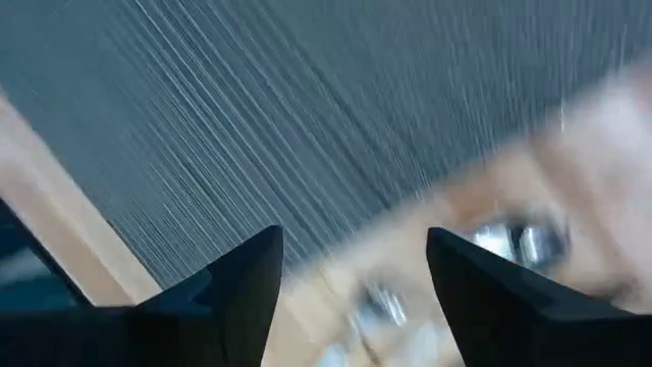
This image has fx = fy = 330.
Q1. Camera distance of pixel column 278, row 273 in mm? Reply in plain English.
A1. Estimated at 98 millimetres.

Q2. Give the depth of pixel column 176, row 278 relative to the camera. [mm] Reply in plain English.
A2. It's about 263 millimetres away.

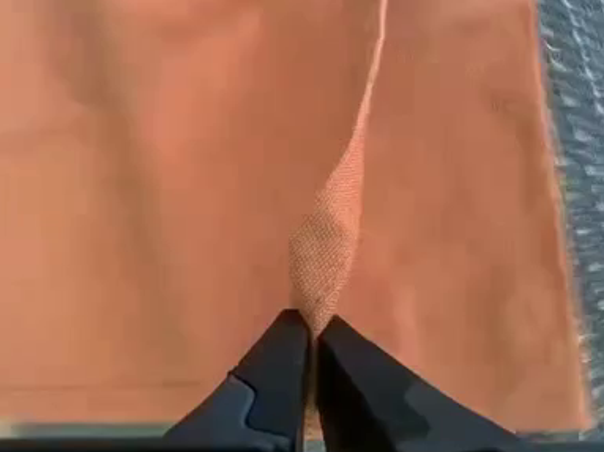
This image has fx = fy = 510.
Q3. Camera distance of pixel column 590, row 221 in mm? Reply in plain English.
A3. Estimated at 158 millimetres.

Q4. Give the depth of pixel column 188, row 314 relative to the camera. [mm] Reply in plain English.
A4. It's about 194 millimetres away.

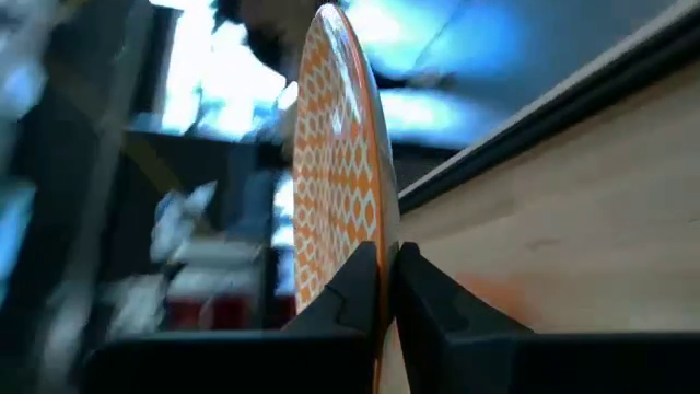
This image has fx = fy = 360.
Q5. Camera distance of pixel column 525, row 296 in mm? Reply in plain English.
A5. Estimated at 345 millimetres.

Q6. Give the depth of pixel column 8, row 234 relative to the camera. [mm] Reply in plain English.
A6. It's about 1902 millimetres away.

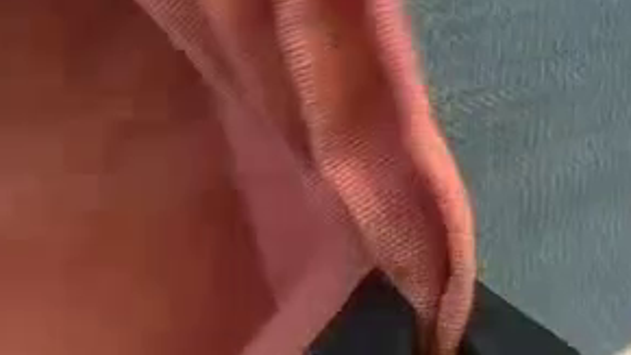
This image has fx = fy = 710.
Q7. Camera distance of pixel column 418, row 57 in mm? Reply in plain English.
A7. Estimated at 207 millimetres.

Q8. Give the depth of pixel column 48, row 1 relative to the camera. [mm] Reply in plain English.
A8. It's about 132 millimetres away.

